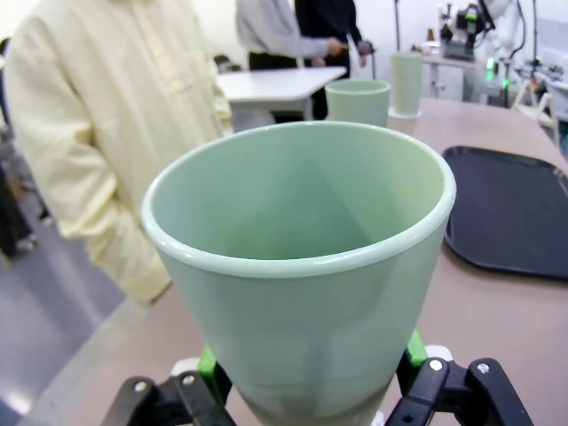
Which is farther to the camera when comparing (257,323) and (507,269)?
(507,269)

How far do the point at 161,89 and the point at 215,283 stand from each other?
546 millimetres

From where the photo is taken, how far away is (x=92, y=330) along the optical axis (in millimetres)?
1342

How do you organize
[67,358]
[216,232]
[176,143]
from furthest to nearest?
[67,358] > [176,143] > [216,232]

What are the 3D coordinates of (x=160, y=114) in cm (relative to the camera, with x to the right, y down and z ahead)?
(-21.6, -18.0, 51.3)

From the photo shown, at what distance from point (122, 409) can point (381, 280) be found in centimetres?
8.4

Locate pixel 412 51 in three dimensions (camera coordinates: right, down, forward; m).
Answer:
(0.872, -1.153, 1.911)

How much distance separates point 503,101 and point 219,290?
245.6 cm

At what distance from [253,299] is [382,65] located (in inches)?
112.80

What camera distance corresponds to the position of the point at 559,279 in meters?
0.271

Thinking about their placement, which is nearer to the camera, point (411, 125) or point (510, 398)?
point (510, 398)

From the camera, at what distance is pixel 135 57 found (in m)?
0.458

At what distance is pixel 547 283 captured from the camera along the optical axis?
27.8cm

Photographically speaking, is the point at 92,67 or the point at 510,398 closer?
the point at 510,398

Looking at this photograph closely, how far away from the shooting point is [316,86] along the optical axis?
1.145 m

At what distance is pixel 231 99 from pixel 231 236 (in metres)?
1.114

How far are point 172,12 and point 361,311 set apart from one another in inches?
26.44

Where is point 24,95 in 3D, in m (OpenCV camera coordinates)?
(-0.386, -0.182, 0.340)

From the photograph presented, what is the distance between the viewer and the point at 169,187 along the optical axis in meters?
0.091

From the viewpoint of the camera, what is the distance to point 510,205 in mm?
401

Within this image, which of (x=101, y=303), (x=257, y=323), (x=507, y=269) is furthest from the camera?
(x=101, y=303)

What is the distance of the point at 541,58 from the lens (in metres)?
1.703

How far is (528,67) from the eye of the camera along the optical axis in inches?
72.40
